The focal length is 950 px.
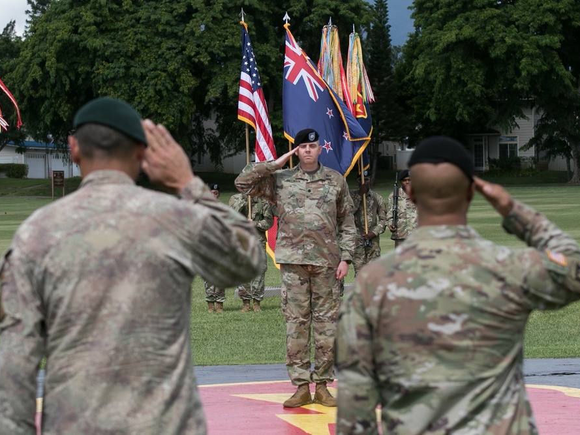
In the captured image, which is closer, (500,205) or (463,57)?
(500,205)

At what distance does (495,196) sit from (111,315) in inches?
56.2

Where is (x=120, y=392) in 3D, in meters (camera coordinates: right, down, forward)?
(-0.55, 0.57, 3.06)

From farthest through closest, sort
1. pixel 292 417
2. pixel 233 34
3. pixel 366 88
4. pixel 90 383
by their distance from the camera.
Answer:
1. pixel 233 34
2. pixel 366 88
3. pixel 292 417
4. pixel 90 383

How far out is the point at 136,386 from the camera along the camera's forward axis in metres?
3.07

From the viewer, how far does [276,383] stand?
9.35m

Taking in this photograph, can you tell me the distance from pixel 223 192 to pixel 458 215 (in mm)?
58198

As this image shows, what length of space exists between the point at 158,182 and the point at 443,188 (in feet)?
3.42

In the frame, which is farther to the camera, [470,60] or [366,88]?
[470,60]

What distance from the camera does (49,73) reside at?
58.5m

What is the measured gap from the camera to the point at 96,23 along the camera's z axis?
58.7 meters

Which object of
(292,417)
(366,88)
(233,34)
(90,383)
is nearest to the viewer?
(90,383)

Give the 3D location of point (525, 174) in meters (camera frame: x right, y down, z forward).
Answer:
(18.07, -3.30, 72.39)

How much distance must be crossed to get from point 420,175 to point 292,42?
1242 cm

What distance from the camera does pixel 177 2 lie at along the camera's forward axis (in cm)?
5879

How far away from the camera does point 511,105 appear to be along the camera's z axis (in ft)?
208

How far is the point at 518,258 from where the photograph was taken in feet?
10.6

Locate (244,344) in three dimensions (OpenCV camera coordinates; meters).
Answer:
(-0.59, 1.65, 12.31)

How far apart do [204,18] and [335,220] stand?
49324 millimetres

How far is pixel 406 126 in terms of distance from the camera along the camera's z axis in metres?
77.3

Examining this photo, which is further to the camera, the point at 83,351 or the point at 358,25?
the point at 358,25

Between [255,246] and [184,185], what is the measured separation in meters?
0.36

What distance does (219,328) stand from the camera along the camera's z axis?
45.0 feet
